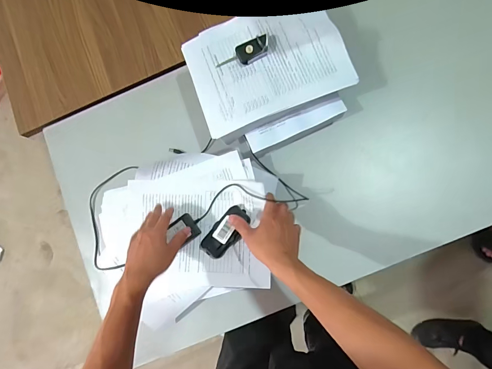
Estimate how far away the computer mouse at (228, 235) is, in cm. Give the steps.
Edges: (246, 211), (205, 253)
True span ≈ 11.3 cm
Apparent span = √((246 − 205)² + (253 − 211)²) = 59 px
Focal length ≈ 320 px
Depth = focal length × true span / apparent span = 320 × 11.3 / 59 = 61.3 cm
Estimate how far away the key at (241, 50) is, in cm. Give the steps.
Edges: (215, 67), (268, 41)
True span ≈ 11.3 cm
Apparent span = √((268 − 215)² + (67 − 41)²) = 59 px
Depth = focal length × true span / apparent span = 320 × 11.3 / 59 = 61.3 cm
